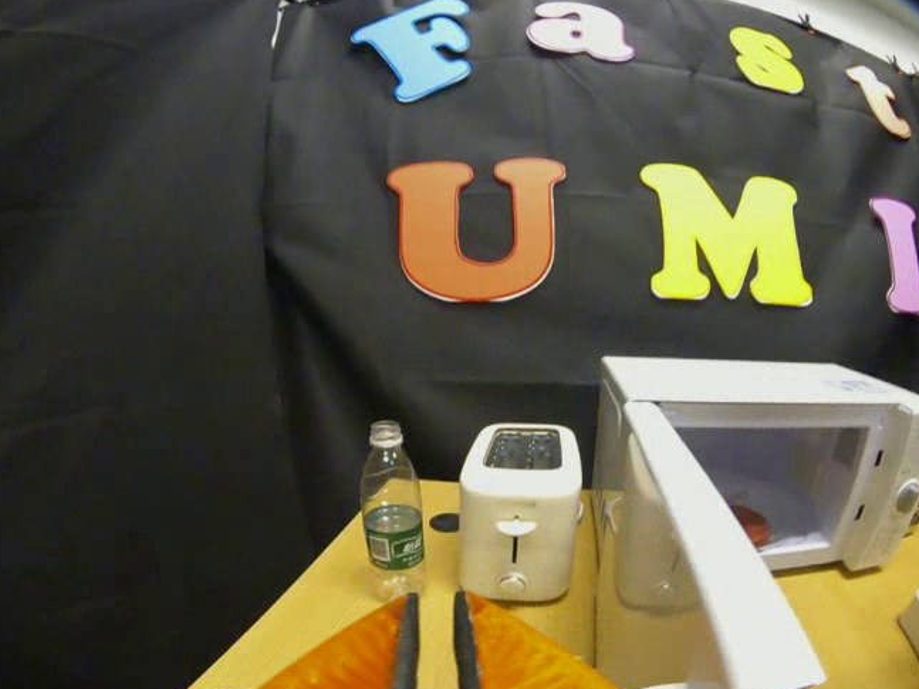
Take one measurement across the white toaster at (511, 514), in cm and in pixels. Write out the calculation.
Actual size: about 11.4 cm
Opposite edges: (460, 514), (583, 514)
Size in pixels = 583 - 460 = 123 px
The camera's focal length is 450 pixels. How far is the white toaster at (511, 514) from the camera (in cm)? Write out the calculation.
Distance from the camera = focal length * actual size / size in pixels = 450 * 11.4 / 123 = 41.7 cm
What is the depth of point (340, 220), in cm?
71.2
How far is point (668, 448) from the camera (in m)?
0.26
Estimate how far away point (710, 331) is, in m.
0.68
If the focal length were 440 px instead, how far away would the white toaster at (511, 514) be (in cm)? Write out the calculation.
Distance from the camera = focal length * actual size / size in pixels = 440 * 11.4 / 123 = 40.8 cm
